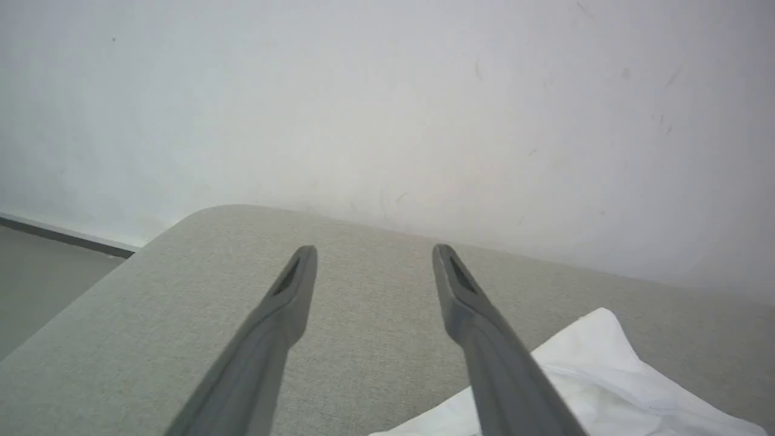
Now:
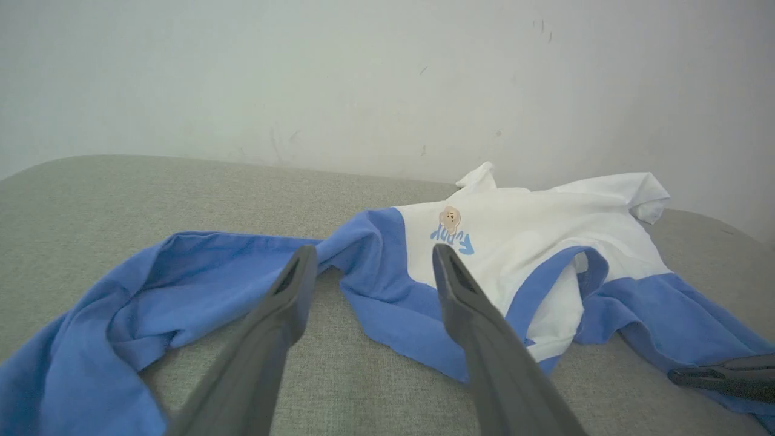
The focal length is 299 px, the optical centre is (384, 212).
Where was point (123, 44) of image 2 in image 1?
[276, 116]
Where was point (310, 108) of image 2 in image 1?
[420, 177]
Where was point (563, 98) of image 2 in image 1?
[680, 188]
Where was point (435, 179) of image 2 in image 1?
[529, 250]
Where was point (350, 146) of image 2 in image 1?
[450, 213]
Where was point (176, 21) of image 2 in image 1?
[321, 103]
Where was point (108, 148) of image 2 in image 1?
[247, 192]
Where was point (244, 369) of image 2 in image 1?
on the gripper
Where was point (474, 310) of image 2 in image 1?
on the gripper
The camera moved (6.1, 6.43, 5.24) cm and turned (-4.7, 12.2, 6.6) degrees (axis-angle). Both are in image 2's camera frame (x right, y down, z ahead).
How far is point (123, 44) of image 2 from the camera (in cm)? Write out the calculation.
Match in image 1: (276, 116)
Lens distortion: too large to triangulate
Depth by eye ≈ 42.5 cm
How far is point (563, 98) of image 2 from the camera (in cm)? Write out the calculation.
Match in image 1: (680, 188)
Lens distortion: too large to triangulate
Depth by eye ≈ 49.7 cm
